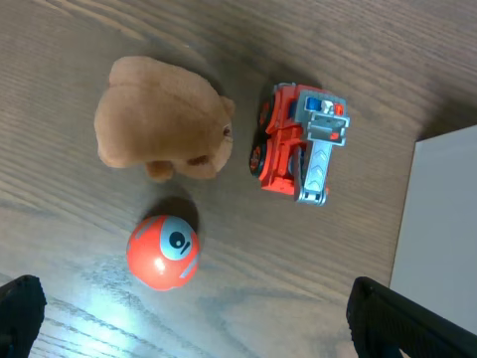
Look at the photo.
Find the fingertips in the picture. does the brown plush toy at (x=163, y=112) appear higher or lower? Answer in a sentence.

In the picture, the brown plush toy at (x=163, y=112) appears higher than the fingertips.

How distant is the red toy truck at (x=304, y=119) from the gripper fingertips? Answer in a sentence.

The red toy truck at (x=304, y=119) sits 18.1 cm from the gripper's fingertips.

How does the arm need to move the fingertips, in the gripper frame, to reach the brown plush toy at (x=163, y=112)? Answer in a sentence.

In the tool frame, the brown plush toy at (x=163, y=112) is offset from the fingertips by 1.8 cm to the left, 1.8 cm up and 14.0 cm forward.

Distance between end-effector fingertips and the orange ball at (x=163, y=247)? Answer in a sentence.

The orange ball at (x=163, y=247) is located 14.1 cm from the end effector's fingertips.

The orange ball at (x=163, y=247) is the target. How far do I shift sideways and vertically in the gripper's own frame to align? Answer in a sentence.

The in-plane displacement from the gripper axis to the orange ball at (x=163, y=247) amounts to 1.9 cm to the left and 7.5 cm down.

